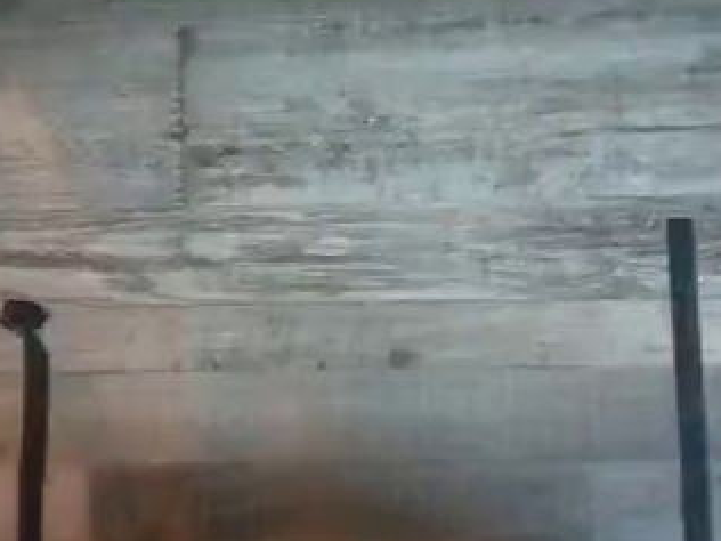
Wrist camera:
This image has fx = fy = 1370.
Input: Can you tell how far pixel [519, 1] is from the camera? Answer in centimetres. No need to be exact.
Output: approximately 100 centimetres
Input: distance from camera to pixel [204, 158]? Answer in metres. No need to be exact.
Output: approximately 0.98 metres
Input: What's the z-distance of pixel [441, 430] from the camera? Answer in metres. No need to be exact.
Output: approximately 0.97 metres
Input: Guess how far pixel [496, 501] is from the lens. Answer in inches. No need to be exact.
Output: approximately 38 inches
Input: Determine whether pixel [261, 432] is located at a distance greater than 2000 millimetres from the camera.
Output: no
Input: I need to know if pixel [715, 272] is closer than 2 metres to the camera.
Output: yes
